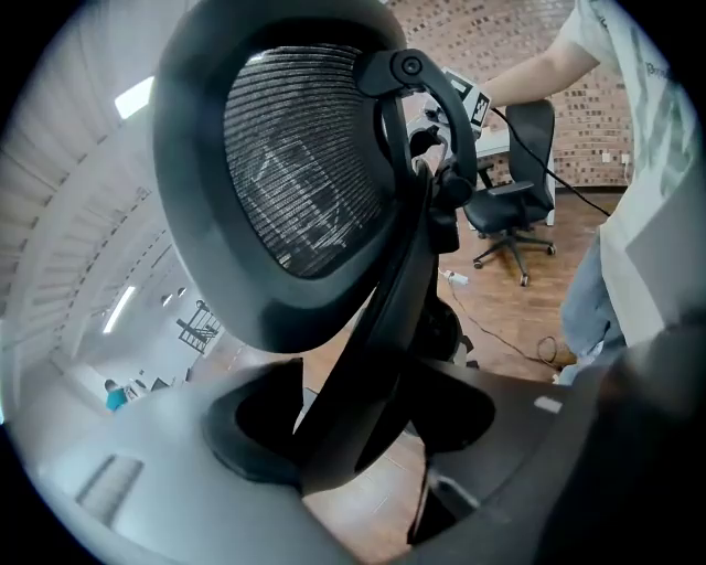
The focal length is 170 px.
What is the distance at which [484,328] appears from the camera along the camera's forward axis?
0.849 m

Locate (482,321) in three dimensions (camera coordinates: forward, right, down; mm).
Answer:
(883, 817, 272)

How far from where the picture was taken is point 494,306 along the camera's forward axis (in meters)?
0.887

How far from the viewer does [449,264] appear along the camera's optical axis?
1.338 meters

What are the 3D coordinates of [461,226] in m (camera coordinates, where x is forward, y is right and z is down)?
(1.534, 1.140, -0.551)

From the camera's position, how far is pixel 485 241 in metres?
1.237

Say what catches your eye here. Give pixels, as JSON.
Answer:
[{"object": "backrest", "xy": [297, 166]}]

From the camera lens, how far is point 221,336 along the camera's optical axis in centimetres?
429.6

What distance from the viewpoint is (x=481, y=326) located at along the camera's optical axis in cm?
87.3

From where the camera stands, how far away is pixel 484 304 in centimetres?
94.0

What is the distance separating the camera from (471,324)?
0.919m
